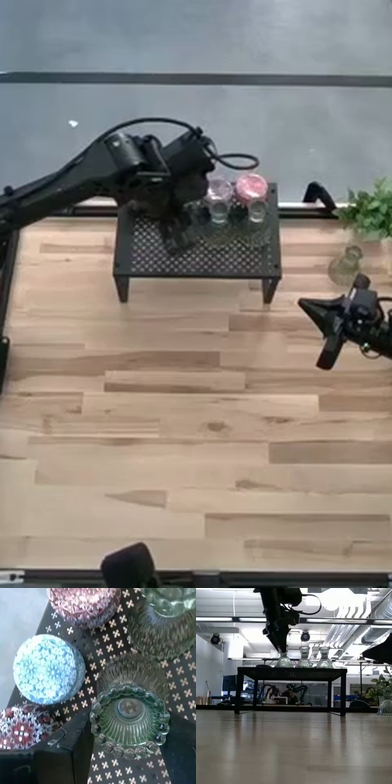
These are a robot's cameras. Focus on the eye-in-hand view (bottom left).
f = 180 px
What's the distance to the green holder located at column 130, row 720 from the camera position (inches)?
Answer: About 3.2 in
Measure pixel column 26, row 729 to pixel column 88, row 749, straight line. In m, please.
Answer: About 0.090 m
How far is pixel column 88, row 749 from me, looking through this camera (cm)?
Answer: About 8.6 cm
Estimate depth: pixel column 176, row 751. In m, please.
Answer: About 0.075 m
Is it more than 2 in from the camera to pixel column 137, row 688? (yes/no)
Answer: Yes
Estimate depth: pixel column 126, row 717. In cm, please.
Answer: About 8.2 cm
